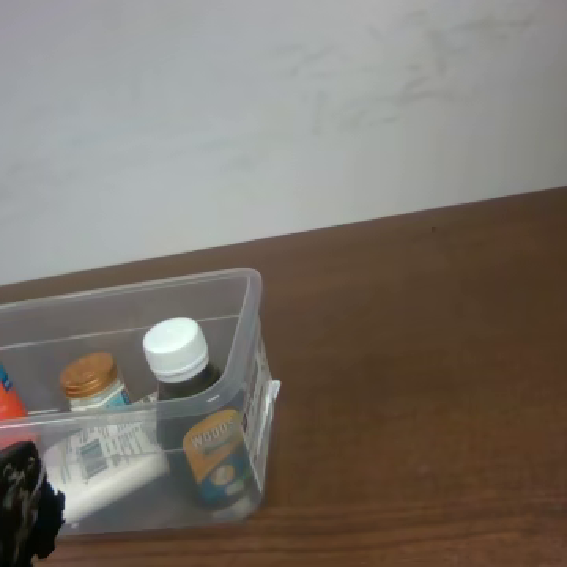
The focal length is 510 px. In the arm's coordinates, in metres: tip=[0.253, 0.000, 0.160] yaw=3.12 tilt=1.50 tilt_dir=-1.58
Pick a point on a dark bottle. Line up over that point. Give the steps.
Dark bottle: pixel (210, 466)
Where the gripper would land: below the picture
Gap right in the picture ≈ -0.068 m
Gap up in the picture ≈ 0.122 m
Picture right, in the arm's axes = (cos(yaw), sin(yaw)) = (cos(3.12), sin(3.12)) = (-1.000, 0.022)
Picture up, in the arm's axes = (-sin(yaw), cos(yaw)) = (-0.022, -1.000)
Move = gap right · picture right + gap up · picture up = -0.068 · (-1.000, 0.022) + 0.122 · (-0.022, -1.000) = (0.065, -0.123) m
Target = tip + move = (0.253, 0.000) + (0.065, -0.123) = (0.318, -0.123) m
Length of the move = √(0.065² + (-0.123)²) = 0.139 m
Lined up before the move (within 0.02 m)? 0.139 ≥ 0.02, so no
